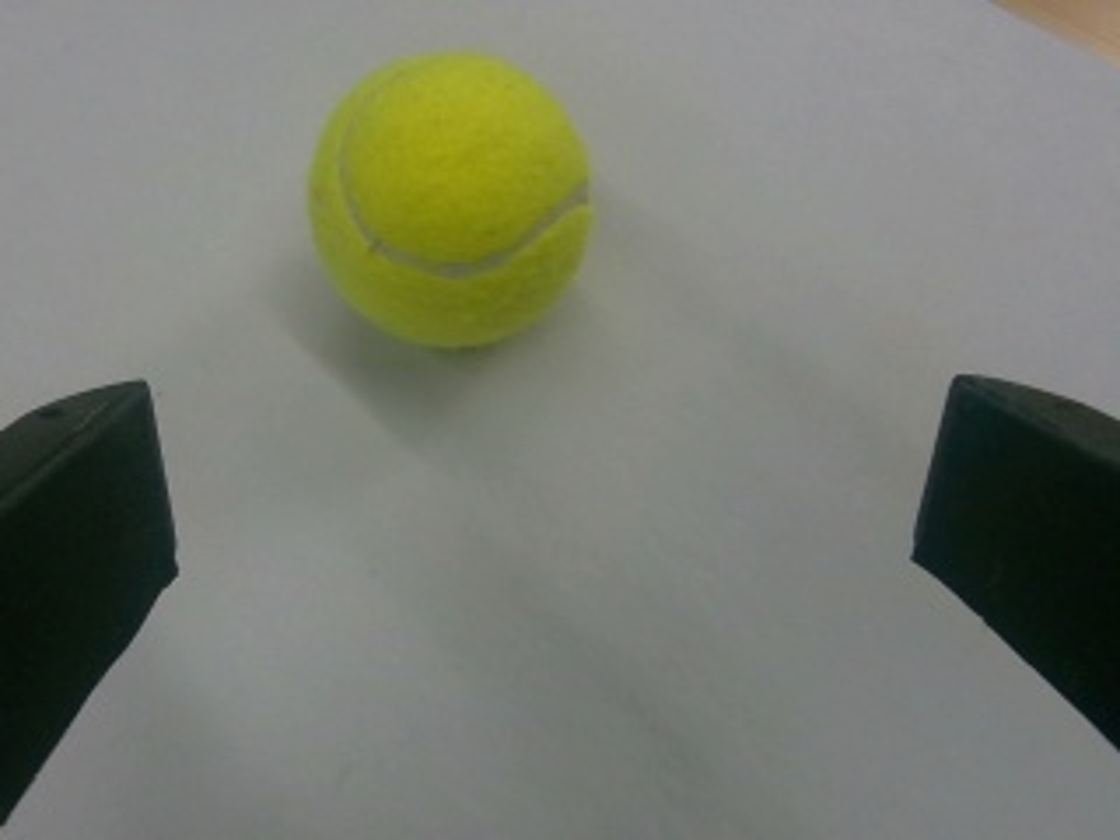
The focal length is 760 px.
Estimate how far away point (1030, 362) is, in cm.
20.4
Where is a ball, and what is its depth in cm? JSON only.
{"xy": [453, 197], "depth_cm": 14.9}
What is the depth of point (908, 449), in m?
0.192
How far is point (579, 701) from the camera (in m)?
0.163
